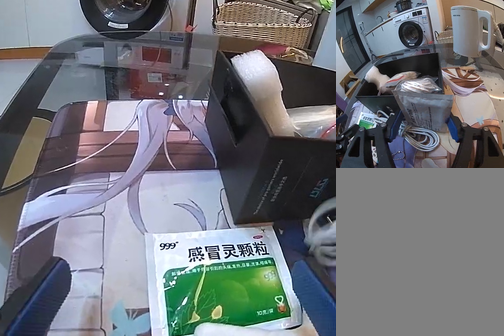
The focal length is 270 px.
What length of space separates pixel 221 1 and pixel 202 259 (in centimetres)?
121.5

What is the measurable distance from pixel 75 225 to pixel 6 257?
5.3 cm

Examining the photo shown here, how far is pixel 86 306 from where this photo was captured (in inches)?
4.92

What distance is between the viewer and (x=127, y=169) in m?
0.200

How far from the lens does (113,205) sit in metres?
0.175

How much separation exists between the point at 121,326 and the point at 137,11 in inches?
49.32

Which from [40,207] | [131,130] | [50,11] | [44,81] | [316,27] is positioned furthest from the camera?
[50,11]

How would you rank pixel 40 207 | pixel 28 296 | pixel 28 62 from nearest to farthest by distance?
pixel 28 296, pixel 40 207, pixel 28 62

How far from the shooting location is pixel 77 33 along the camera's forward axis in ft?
4.254

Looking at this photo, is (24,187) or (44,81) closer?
(24,187)

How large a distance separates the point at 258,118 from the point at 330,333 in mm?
106

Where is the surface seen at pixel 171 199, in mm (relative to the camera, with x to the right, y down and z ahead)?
(2, 22, 182)

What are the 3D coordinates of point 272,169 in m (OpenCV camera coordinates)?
(0.055, 0.001, 0.132)

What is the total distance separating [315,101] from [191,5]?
41.84 inches

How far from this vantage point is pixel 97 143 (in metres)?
0.220

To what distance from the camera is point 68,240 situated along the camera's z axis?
0.503 feet

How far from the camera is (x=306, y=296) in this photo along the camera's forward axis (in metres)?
0.088

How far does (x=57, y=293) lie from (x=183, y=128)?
183mm

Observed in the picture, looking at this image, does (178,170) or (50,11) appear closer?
(178,170)

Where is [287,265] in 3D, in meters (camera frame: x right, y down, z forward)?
(0.075, 0.061, 0.148)

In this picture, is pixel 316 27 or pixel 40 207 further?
pixel 316 27

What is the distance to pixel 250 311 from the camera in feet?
0.397

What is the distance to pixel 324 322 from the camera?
70 millimetres
